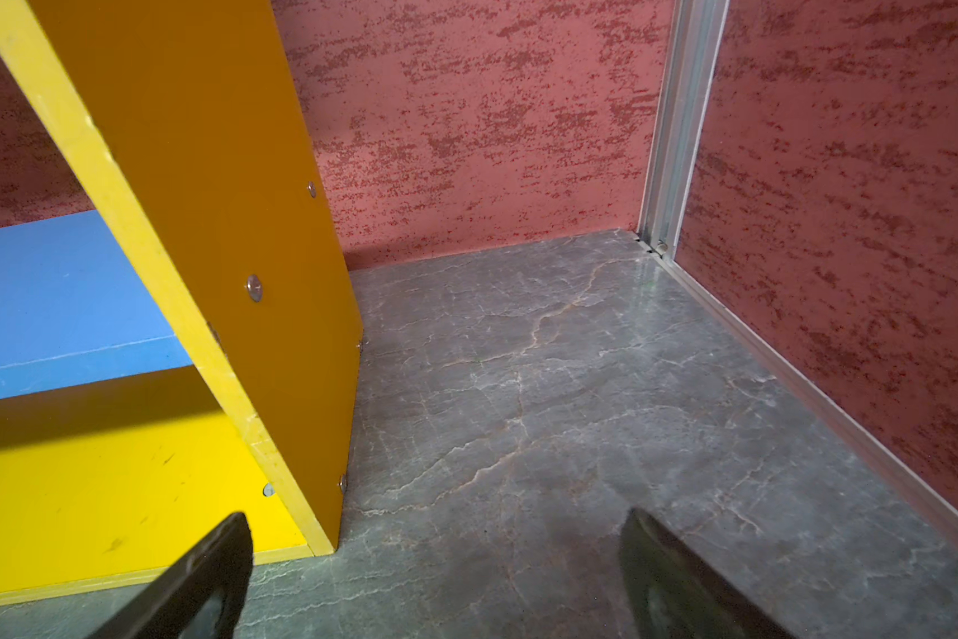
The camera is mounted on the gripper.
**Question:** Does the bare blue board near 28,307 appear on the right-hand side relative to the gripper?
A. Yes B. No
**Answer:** B.

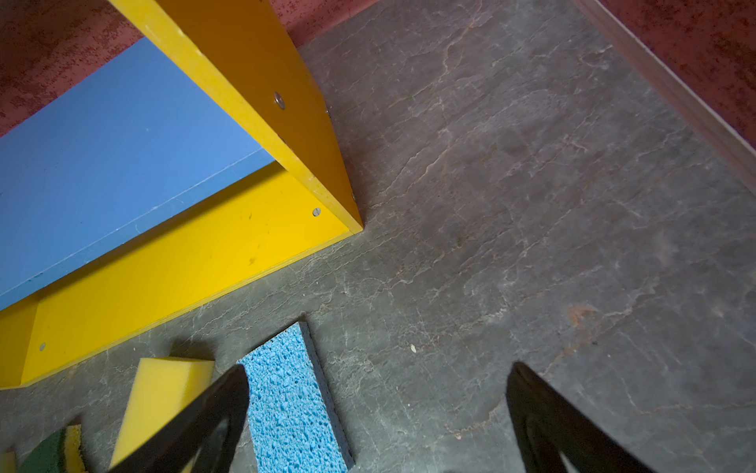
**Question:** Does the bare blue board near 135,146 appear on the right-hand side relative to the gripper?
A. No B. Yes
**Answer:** A.

